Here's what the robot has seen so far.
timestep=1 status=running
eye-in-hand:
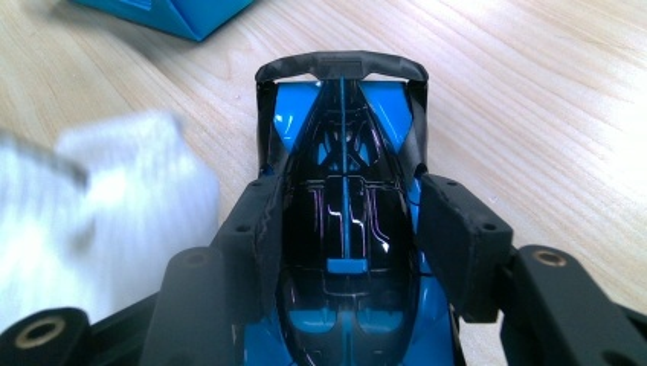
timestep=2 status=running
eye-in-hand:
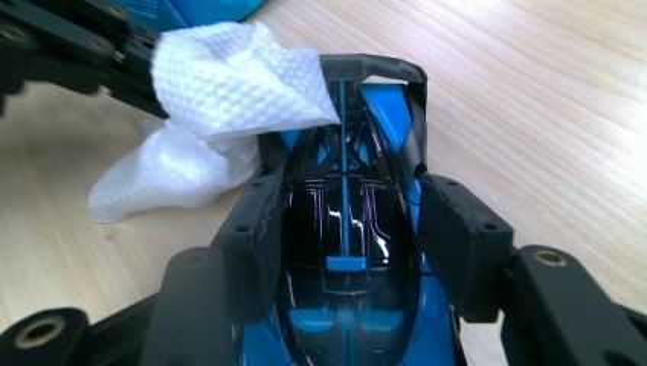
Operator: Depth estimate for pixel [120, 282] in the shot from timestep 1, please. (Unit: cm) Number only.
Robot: 11.0
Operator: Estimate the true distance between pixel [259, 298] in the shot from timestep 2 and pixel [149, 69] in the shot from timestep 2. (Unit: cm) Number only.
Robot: 9.7
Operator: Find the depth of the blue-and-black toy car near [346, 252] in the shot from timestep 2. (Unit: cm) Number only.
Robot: 8.4
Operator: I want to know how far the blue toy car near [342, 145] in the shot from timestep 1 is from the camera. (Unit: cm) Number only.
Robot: 10.1
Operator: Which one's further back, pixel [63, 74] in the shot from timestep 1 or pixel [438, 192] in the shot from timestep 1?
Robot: pixel [63, 74] in the shot from timestep 1
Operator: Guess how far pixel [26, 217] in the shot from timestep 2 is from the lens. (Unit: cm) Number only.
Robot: 14.3
